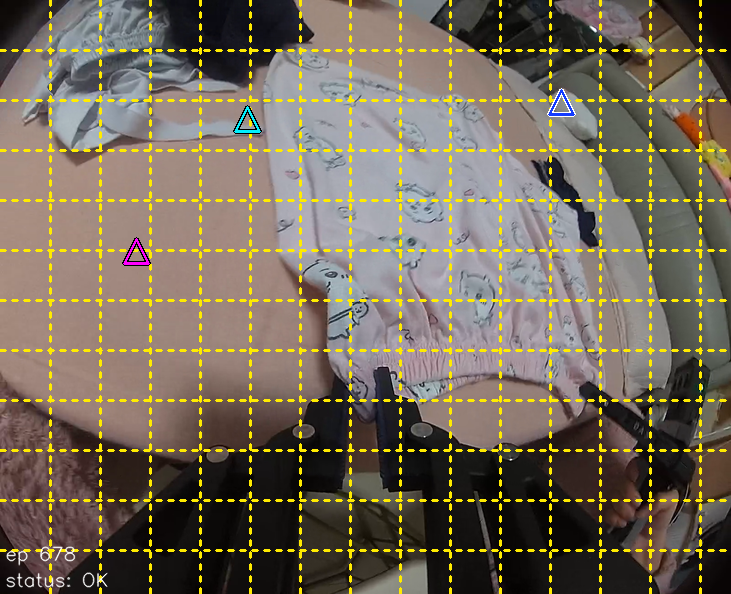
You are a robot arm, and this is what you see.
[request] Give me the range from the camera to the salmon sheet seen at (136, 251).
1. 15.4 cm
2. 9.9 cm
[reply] 2. 9.9 cm
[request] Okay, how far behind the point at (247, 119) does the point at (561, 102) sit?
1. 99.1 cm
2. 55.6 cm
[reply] 2. 55.6 cm
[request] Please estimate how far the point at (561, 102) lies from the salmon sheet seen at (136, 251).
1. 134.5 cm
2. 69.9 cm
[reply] 1. 134.5 cm
